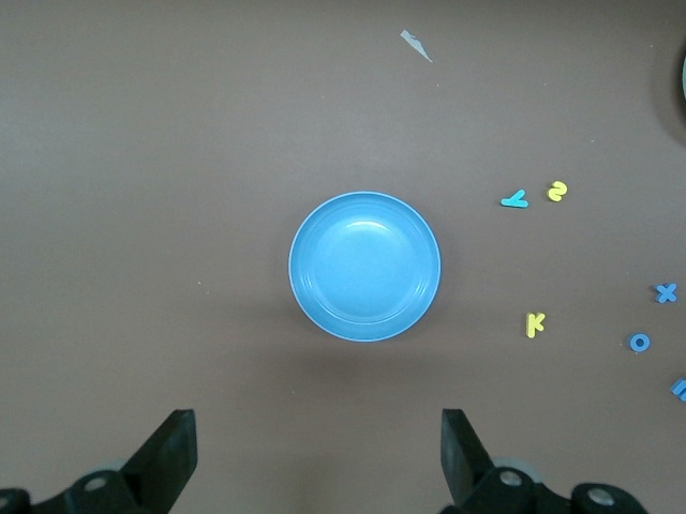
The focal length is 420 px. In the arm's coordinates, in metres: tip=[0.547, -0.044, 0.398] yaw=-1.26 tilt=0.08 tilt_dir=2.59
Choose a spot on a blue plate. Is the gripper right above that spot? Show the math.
Blue plate: at (366, 257)
Spot straight below the gripper: (356, 266)
Error right in the picture ≈ 0.014 m
Error up in the picture ≈ 0.012 m
Picture right, in the arm's axes = (cos(yaw), sin(yaw)) = (cos(-1.26), sin(-1.26)) = (0.306, -0.952)
Picture up, in the arm's axes = (-sin(yaw), cos(yaw)) = (0.952, 0.306)
Move = error right × picture right + error up × picture up = 0.014 × (0.306, -0.952) + 0.012 × (0.952, 0.306) = (0.016, -0.010) m
New position = tip + move = (0.547, -0.044) + (0.016, -0.010) = (0.563, -0.054) m
Length of the move = √(0.016² + (-0.010)²) = 0.019 m
Lined up (within 0.02 m)? 0.019 < 0.02, so yes
